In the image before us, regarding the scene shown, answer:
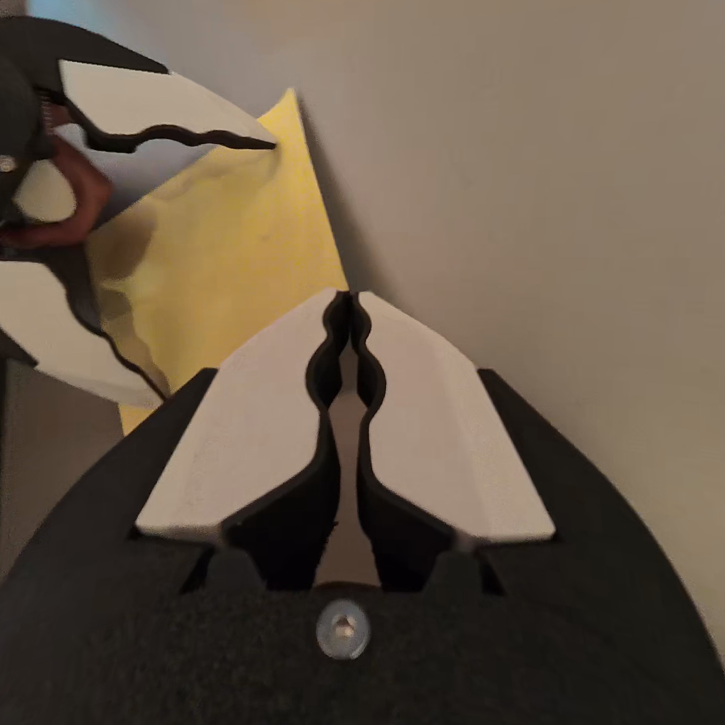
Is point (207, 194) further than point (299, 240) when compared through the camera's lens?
Yes

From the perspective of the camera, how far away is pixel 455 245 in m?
0.179

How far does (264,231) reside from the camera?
21.0 cm

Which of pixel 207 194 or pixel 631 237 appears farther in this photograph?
pixel 207 194

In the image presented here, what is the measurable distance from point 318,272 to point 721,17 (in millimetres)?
186

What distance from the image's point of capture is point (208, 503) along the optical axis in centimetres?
6.8

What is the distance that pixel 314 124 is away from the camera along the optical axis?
0.212 metres

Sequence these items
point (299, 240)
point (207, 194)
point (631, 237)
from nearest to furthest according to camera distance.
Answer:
point (631, 237) < point (299, 240) < point (207, 194)

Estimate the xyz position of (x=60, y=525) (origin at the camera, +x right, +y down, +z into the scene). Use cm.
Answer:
(-4.4, 2.4, 6.4)

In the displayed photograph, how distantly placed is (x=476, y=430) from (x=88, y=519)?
0.214ft

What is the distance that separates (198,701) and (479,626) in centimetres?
3.1

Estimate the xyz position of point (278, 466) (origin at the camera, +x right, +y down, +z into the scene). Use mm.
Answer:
(-14, 17, 73)

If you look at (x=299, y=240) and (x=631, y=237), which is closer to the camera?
(x=631, y=237)

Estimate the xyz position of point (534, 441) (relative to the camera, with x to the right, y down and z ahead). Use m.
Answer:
(0.031, 0.014, 0.081)

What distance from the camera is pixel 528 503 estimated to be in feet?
0.230

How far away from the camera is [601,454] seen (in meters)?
0.152

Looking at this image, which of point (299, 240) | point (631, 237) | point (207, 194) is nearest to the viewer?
point (631, 237)

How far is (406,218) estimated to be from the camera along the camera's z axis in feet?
0.616

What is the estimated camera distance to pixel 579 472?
0.075 metres

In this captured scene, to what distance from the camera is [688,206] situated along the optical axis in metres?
0.154

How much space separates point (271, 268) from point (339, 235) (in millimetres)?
37

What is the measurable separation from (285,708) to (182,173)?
256 mm

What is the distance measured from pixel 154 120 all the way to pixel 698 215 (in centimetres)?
21.6
